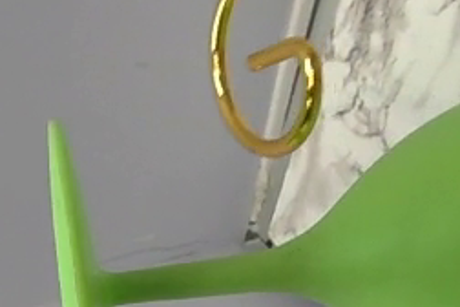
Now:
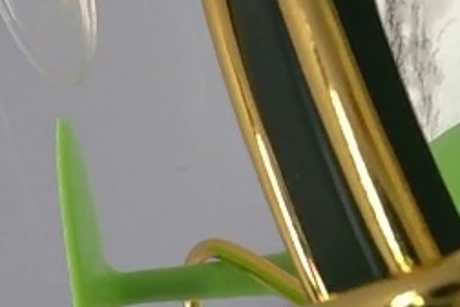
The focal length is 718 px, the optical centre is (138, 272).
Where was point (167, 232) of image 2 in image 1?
[112, 130]
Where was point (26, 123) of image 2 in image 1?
out of view
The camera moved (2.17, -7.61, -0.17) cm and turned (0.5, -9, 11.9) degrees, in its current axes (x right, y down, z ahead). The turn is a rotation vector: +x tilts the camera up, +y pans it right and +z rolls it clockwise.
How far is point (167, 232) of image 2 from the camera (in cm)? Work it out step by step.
In image 1: (112, 130)
Lens distortion: small
Corrected for the turn = (112, 130) rotated by (-0.5, 9, -11.9) degrees = (196, 133)
Disparity in y = 133 − 232 = -99 px
Pixels from centre = 133 − 272 = -139 px
Depth = (focal length × move down − pixels from centre × move ahead) / disparity = (718 × (-7.61) − (-139) × (-0.17)) / (-99) = (-5463.98 − 23.63) / (-99) = -5487.61 / (-99) = 55.4 cm
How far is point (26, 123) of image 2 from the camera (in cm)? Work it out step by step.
In image 1: out of view, so can't triangulate
Estimated depth ≈ 43.5 cm
